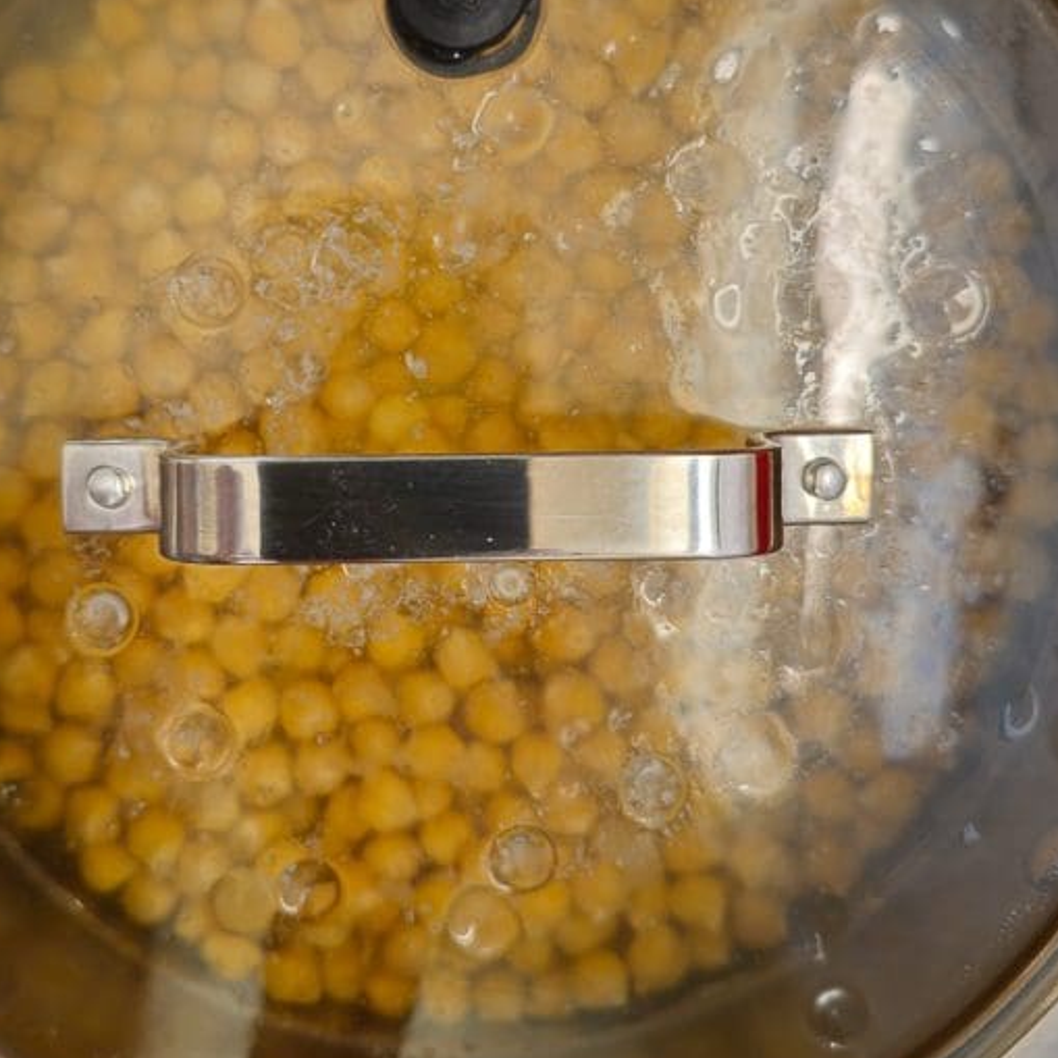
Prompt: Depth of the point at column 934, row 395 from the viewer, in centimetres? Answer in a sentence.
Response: Seen from the camera, the point at column 934, row 395 lies at a depth of 31.1 centimeters.

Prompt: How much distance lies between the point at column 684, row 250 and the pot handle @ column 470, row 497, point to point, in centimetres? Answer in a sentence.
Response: The straight-line distance between the point at column 684, row 250 and the pot handle @ column 470, row 497 is 5.5 centimeters.

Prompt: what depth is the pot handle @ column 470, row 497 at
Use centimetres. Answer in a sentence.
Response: Seen from the camera, the pot handle @ column 470, row 497 lies at a depth of 27.8 centimeters.

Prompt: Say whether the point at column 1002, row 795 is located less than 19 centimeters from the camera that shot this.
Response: No

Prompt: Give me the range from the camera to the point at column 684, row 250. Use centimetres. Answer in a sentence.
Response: From where the picture was taken, the point at column 684, row 250 is about 30.5 centimeters away.

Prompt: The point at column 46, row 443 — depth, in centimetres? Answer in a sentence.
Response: The depth of the point at column 46, row 443 is 30.6 centimeters.

